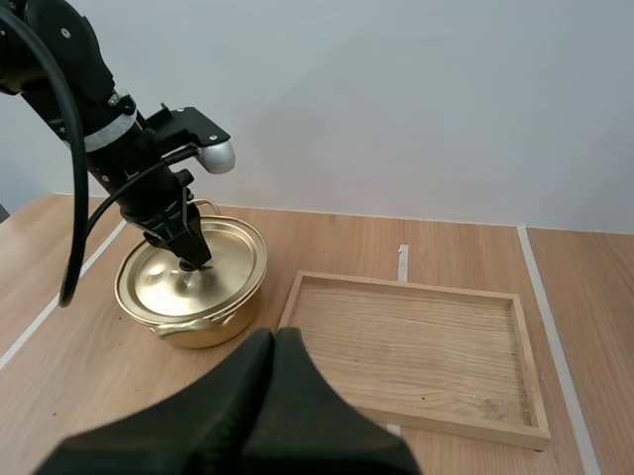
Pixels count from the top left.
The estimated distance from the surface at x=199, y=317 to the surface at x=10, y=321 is 299 mm.
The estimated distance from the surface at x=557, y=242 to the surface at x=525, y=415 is 270 mm.
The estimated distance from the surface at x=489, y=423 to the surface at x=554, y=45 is 379 mm.
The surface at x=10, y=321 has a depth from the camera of 489 mm.
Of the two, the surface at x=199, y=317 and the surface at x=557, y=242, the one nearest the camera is the surface at x=199, y=317.
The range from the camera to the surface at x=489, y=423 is 335 mm.
